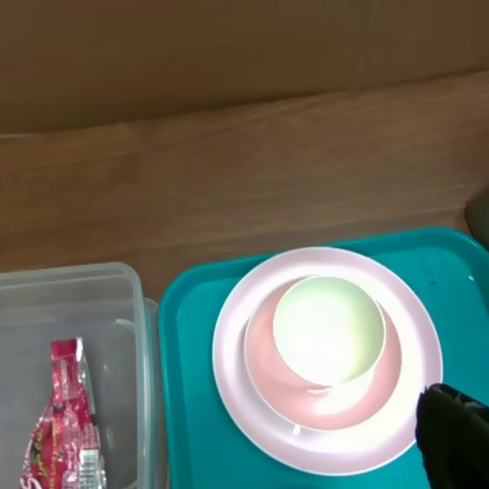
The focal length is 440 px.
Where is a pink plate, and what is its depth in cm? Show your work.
Location: (338, 453)
Opposite edges: (280, 460), (368, 260)
Size in the image = sqrt((368 - 280)^2 + (460 - 260)^2) = 219 px
Physical size: about 18.2 cm
Depth = focal length * physical size / size in the image = 440 * 18.2 / 219 = 36.6 cm
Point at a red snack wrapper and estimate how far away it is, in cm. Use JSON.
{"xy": [64, 463], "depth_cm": 35.7}
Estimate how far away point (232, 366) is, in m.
0.372
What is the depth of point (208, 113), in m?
0.507
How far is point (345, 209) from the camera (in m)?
0.440
